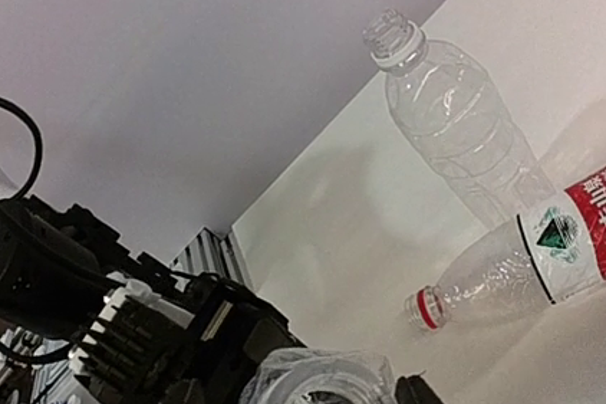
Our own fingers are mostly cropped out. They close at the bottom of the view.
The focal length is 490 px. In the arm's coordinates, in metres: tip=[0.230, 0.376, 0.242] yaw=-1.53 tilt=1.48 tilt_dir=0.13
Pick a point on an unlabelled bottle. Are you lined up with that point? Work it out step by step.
Unlabelled bottle: at (444, 101)
Going straight down, the gripper lands at: (298, 403)
Error right in the image ≈ 0.046 m
Error up in the image ≈ 0.189 m
Image right, in the arm's axes = (cos(yaw), sin(yaw)) = (cos(-1.53), sin(-1.53)) = (0.041, -0.999)
Image up, in the arm's axes = (-sin(yaw), cos(yaw)) = (0.999, 0.041)
Move = error right × image right + error up × image up = 0.046 × (0.041, -0.999) + 0.189 × (0.999, 0.041) = (0.191, -0.038) m
Target = tip + move = (0.230, 0.376) + (0.191, -0.038) = (0.421, 0.338) m
Distance to move = √(0.191² + (-0.038)²) = 0.195 m
Lined up (within 0.02 m)? 0.195 ≥ 0.02, so no
